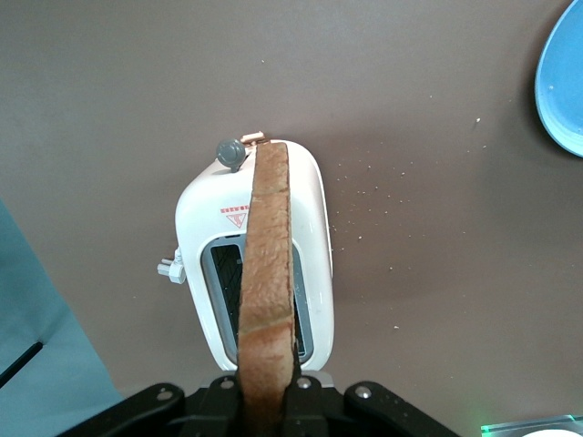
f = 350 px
Compute the depth of pixel column 476, row 105 in camera coordinates. I need it in millimetres. Reply in plain English.
403 millimeters or so.
Please tell me the depth of pixel column 352, row 378 as seen from the camera. I need it in millimetres. Reply in plain English.
About 561 millimeters from the camera.
Pixel column 113, row 381: how much farther than pixel column 5, row 147 (millimetres)? Reply in plain English.
Around 140 millimeters, I think.
Find the real distance, not the image one, between pixel column 5, row 147 and pixel column 352, row 378. I need it in millimetres. Reply in plain English.
Somewhere around 587 millimeters.
What distance separates pixel column 174, row 58 from the camera (millimetres)? Reply in plain English.
It's about 400 millimeters away.
between pixel column 103, row 95 and pixel column 152, row 296 which is further from camera
Reply in plain English.
Pixel column 152, row 296 is further.
how far away is pixel column 174, row 58 from pixel column 113, row 381
I need it in millimetres. Reply in plain English.
That's roughly 517 millimeters.
